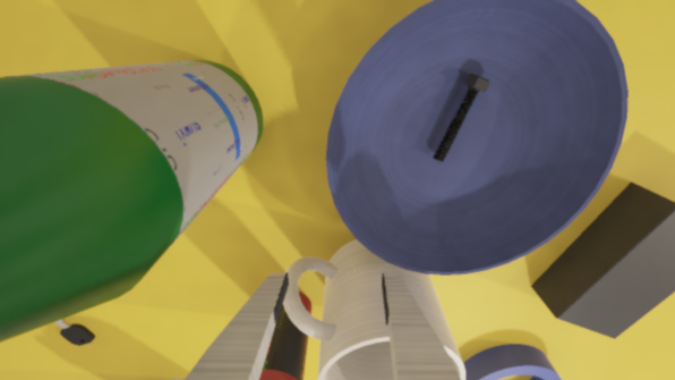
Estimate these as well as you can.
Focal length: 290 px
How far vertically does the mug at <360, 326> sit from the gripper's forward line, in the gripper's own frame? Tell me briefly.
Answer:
Target offset 2.9 cm down.
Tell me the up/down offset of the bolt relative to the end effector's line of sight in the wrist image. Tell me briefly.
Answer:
A correction of 7.3 cm up.
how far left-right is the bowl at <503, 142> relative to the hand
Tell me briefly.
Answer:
I'd say 10.9 cm right.
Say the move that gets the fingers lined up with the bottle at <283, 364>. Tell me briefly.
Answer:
Adjust 3.8 cm left and 8.1 cm down.
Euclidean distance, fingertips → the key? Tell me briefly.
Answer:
28.3 cm away.
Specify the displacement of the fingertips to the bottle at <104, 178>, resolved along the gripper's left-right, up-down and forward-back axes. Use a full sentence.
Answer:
The move is 4.7 cm left, 7.8 cm up and 5.8 cm back.
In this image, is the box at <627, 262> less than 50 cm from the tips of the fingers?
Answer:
Yes
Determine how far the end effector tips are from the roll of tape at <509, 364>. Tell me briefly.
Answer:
Close to 23.7 cm.
